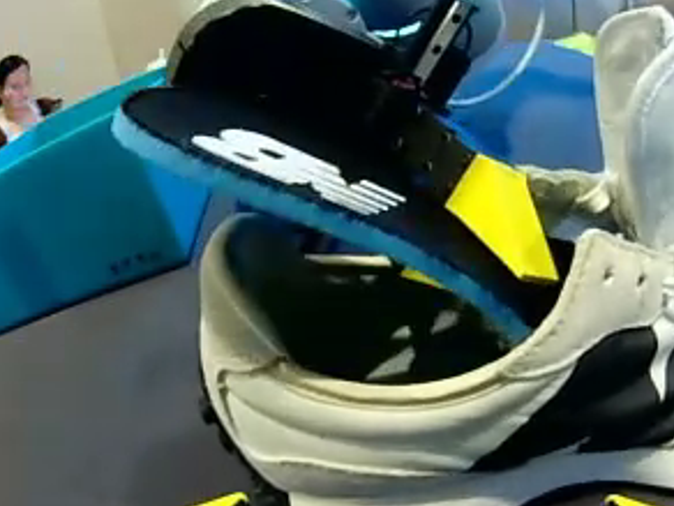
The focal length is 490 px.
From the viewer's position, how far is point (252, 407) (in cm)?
13.1

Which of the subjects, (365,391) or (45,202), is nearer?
(365,391)

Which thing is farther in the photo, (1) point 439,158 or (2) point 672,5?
(2) point 672,5

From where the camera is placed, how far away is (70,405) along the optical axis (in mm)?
285

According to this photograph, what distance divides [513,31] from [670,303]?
7.167 feet

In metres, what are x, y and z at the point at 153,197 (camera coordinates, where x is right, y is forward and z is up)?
(-0.145, 0.365, 0.046)

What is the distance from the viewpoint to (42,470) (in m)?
0.240

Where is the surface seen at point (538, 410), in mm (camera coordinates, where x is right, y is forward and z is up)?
(58, 127, -45)

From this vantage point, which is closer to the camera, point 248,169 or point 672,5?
point 248,169

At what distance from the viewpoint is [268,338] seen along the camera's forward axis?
0.428ft

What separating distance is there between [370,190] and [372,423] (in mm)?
62

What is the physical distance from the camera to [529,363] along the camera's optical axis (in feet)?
0.399

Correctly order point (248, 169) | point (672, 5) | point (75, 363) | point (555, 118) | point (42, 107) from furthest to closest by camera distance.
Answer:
point (42, 107), point (672, 5), point (555, 118), point (75, 363), point (248, 169)

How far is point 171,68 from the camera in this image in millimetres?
173

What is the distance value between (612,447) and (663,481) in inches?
1.34

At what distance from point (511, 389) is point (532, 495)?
60mm

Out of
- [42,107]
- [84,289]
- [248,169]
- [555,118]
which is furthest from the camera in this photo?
[42,107]

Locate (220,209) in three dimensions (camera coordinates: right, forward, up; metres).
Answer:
(-0.117, 0.478, 0.045)

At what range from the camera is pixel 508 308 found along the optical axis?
0.385 ft

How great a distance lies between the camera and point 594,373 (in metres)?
0.125

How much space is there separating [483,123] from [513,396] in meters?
0.452

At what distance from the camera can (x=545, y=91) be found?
0.604 m

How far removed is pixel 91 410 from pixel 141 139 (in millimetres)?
247
